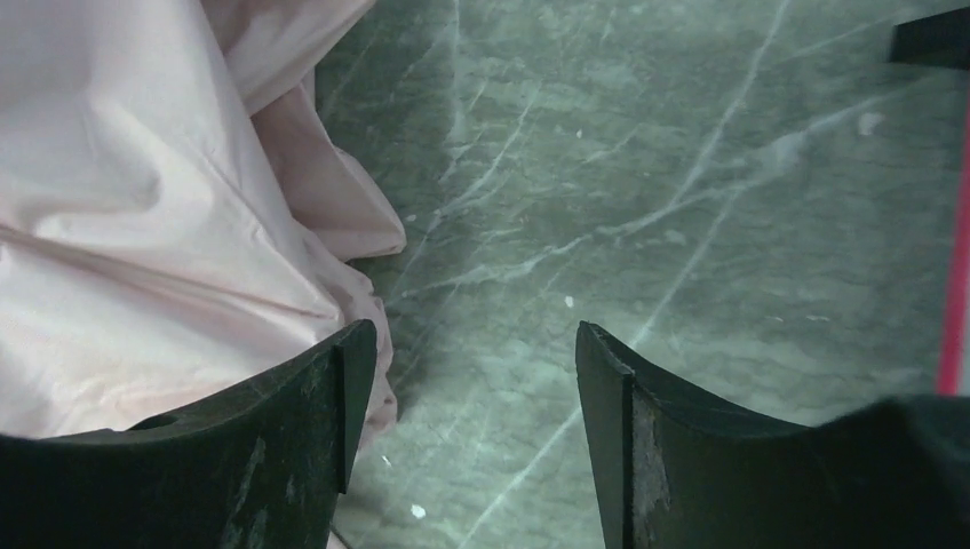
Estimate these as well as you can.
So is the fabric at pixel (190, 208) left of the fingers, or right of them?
left
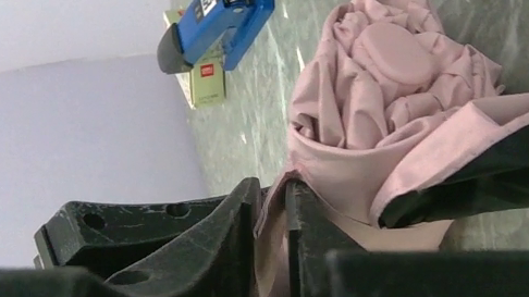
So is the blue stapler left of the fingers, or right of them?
left
